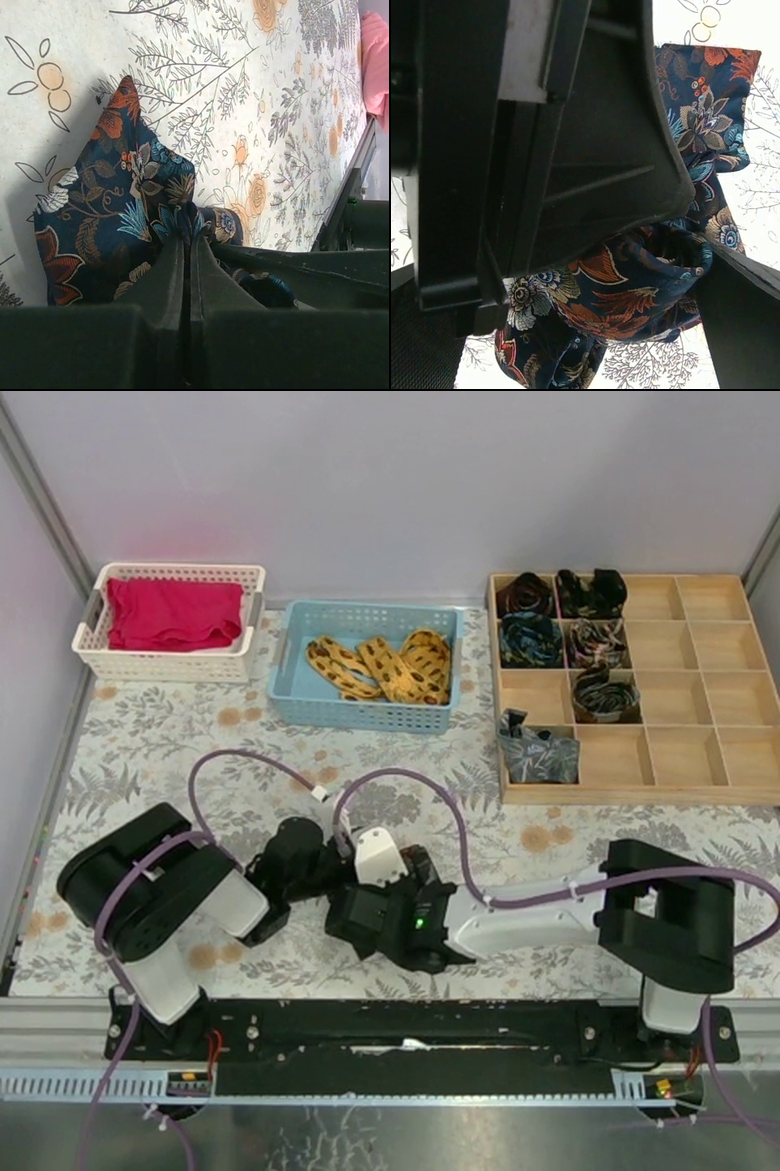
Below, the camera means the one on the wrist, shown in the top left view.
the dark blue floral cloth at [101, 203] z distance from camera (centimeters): 12.2
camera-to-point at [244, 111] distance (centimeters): 23.1
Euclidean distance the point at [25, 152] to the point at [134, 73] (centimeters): 6.1
